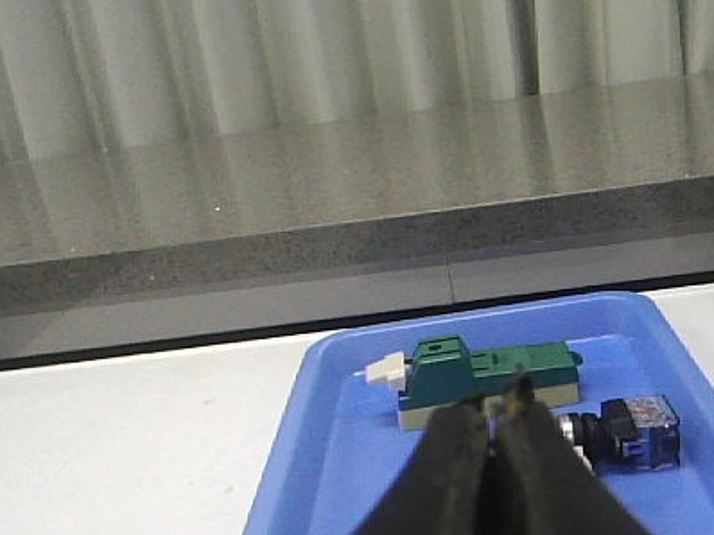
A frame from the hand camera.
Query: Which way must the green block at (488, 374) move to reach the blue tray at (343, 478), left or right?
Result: left
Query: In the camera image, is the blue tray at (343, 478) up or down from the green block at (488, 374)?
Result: down
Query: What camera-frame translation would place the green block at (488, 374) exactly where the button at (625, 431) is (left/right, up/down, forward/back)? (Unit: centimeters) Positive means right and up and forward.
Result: +7.4, -2.1, -7.8
